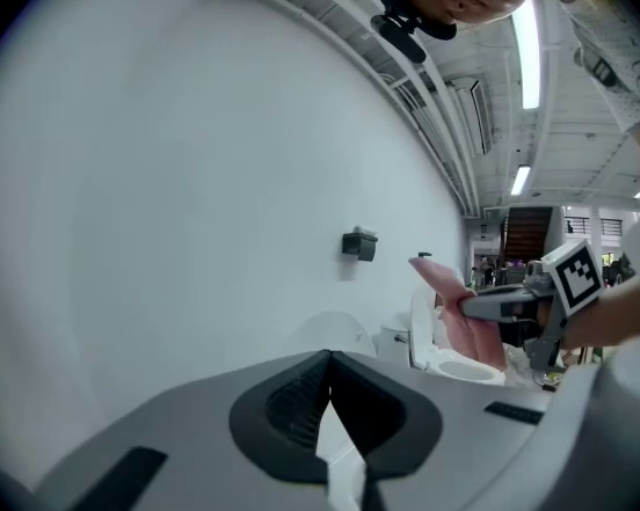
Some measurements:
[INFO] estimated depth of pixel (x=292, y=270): 72 cm
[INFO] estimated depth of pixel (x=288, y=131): 69 cm
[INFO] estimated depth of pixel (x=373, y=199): 110 cm
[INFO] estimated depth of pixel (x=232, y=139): 54 cm
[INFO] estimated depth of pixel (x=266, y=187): 64 cm
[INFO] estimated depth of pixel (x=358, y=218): 100 cm
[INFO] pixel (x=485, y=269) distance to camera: 497 cm
